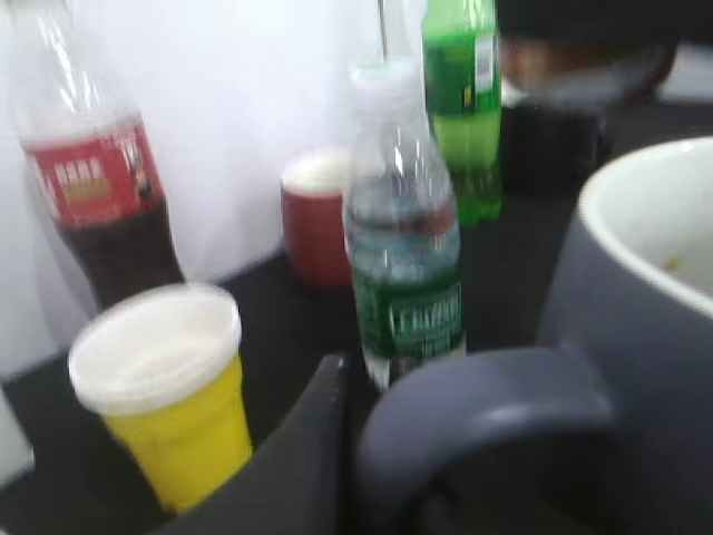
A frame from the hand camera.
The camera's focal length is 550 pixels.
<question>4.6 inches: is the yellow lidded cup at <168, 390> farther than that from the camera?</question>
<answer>Yes.</answer>
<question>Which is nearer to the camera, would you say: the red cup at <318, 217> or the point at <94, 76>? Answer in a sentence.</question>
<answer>In the depth comparison of the red cup at <318, 217> and the point at <94, 76>, the closer one is the point at <94, 76>.</answer>
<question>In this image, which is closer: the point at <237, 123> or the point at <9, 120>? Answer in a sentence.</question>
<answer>Of the point at <237, 123> and the point at <9, 120>, the one in front from the camera's view is the point at <9, 120>.</answer>
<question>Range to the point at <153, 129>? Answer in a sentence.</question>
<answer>In camera coordinates, the point at <153, 129> has a depth of 14.9 inches.</answer>
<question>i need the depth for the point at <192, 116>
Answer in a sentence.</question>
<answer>The point at <192, 116> lies at roughly 15.4 inches from the camera.</answer>
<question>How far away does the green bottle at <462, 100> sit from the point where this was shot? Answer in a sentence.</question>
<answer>Seen from the camera, the green bottle at <462, 100> lies at a depth of 16.5 inches.</answer>
